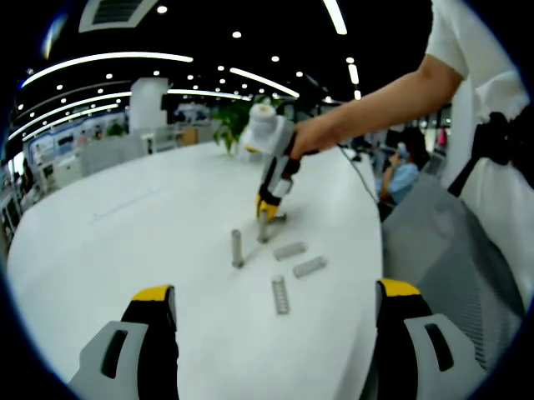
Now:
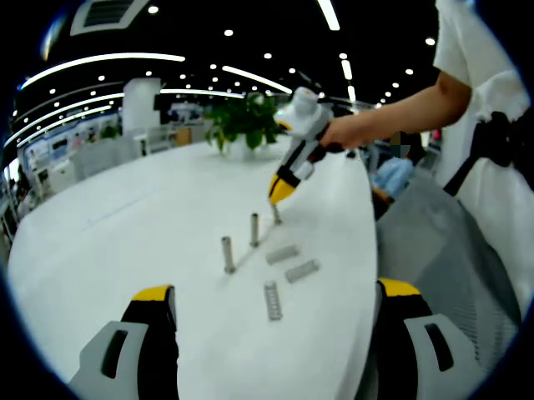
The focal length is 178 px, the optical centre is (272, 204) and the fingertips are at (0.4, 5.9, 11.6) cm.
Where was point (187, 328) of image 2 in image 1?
[189, 326]
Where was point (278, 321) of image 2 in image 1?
[285, 315]
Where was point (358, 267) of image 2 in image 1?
[363, 266]
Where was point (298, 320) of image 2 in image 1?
[305, 315]
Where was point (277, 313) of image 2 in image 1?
[285, 307]
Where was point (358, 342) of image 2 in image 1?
[359, 341]
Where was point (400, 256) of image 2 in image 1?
[406, 256]
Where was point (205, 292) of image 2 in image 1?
[212, 286]
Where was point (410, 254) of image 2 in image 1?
[415, 254]
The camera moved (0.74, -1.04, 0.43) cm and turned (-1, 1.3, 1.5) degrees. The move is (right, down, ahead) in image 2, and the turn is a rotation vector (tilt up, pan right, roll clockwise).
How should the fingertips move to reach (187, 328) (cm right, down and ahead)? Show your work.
Same point in image 1: (189, 326)
Lens distortion: too large to triangulate
Depth by eye ≈ 14.4 cm
Right of the camera ≈ -9.4 cm
Down from the camera ≈ 13.8 cm
From the fingertips = (right, down, depth) − fingertips = (-9.4, 13.8, 14.4) − (0.4, 5.9, 11.6) = (-9.8, 7.9, 2.8) cm
Between the fingers? no
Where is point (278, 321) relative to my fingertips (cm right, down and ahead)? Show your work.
Same point in image 1: (285, 315)
Lens distortion: too large to triangulate
Depth by eye ≈ 17.0 cm
Right of the camera ≈ 0.7 cm
Down from the camera ≈ 13.3 cm
From the fingertips = (right, down, depth) − fingertips = (0.7, 13.3, 17.0) − (0.4, 5.9, 11.6) = (0.3, 7.4, 5.4) cm
Between the fingers? no
